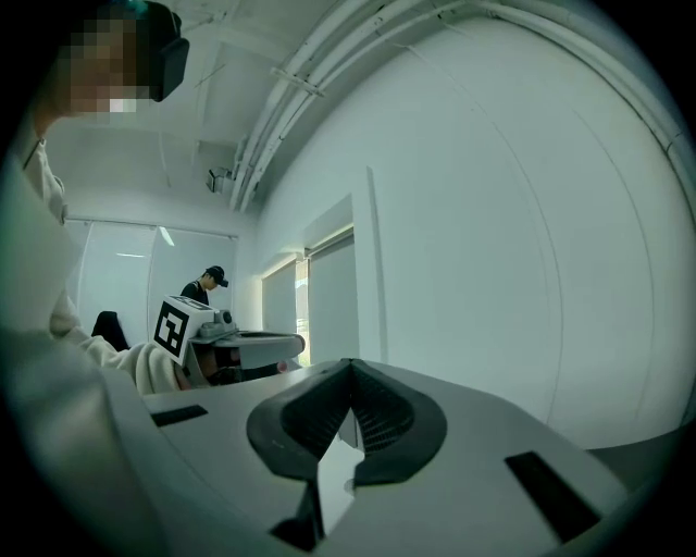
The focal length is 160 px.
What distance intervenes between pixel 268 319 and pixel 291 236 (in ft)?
4.214

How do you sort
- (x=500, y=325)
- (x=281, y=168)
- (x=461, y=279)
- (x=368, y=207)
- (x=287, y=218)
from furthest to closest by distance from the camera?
(x=281, y=168), (x=287, y=218), (x=368, y=207), (x=461, y=279), (x=500, y=325)

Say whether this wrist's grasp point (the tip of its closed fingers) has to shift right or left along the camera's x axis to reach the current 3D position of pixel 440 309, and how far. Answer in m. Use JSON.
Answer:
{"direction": "right", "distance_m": 0.245}

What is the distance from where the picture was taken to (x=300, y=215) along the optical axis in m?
1.102

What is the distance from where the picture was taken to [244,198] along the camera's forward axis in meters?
1.918

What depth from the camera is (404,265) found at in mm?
500

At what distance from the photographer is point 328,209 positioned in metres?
0.835

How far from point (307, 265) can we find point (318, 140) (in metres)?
1.059

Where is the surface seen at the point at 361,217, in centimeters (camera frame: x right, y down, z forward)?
(3.9, -25.4, 62.1)

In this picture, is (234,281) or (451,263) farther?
(234,281)

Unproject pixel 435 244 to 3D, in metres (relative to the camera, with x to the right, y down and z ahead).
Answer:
(0.237, -0.106, 0.431)

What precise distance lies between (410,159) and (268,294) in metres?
2.075

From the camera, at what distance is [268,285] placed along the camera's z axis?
2028 mm

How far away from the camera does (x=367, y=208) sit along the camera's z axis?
60.6 cm

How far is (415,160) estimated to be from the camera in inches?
19.05

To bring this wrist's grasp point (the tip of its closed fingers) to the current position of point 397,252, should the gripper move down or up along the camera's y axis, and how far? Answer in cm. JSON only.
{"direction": "up", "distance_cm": 14.6}

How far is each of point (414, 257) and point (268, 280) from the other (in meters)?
2.044

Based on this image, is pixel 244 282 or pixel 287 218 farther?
pixel 244 282

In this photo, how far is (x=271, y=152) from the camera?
1303 millimetres

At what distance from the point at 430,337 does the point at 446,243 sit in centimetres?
26.5

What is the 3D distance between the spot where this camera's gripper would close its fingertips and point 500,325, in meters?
0.401

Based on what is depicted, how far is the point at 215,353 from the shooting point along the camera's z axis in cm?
15.5

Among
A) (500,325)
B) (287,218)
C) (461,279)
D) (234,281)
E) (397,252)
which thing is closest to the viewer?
(500,325)

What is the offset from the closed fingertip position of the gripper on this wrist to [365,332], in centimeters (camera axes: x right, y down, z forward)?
(5.6, 12.2, 44.5)

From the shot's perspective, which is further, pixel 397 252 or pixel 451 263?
pixel 397 252

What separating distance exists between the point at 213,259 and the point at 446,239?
2633 millimetres

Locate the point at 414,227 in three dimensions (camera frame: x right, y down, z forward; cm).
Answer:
(19.6, -16.7, 48.0)
